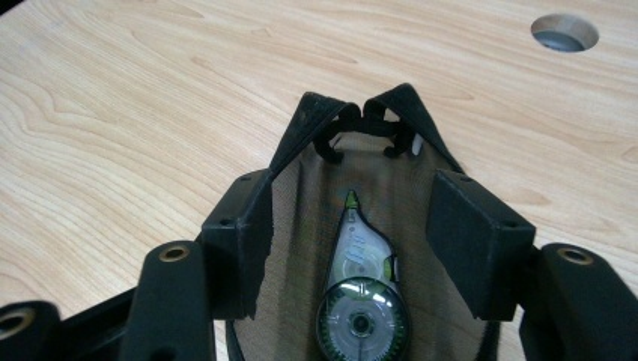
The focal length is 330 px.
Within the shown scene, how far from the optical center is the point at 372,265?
0.178 metres

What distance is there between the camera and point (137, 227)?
0.222 m

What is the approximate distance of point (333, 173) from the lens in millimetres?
226

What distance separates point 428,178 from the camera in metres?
0.218

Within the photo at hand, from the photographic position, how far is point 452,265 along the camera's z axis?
0.291ft

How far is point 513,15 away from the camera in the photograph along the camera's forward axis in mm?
290

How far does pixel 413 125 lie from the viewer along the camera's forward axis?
163mm

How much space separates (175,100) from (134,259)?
13.9 centimetres

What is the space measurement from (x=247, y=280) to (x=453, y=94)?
0.760ft

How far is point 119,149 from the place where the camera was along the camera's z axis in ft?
0.846

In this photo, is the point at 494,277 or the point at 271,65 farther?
the point at 271,65

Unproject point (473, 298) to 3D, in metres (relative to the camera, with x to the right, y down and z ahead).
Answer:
(0.038, 0.029, 0.079)

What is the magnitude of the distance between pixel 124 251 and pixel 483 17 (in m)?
0.347

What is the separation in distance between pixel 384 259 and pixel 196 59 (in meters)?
0.249

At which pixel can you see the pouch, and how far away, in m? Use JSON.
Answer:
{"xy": [399, 173], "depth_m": 0.221}

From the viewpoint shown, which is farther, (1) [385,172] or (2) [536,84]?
(2) [536,84]

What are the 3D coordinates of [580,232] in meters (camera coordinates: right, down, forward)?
(0.153, 0.031, 0.190)

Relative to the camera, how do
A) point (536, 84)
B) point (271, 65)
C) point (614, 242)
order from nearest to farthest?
point (614, 242), point (536, 84), point (271, 65)
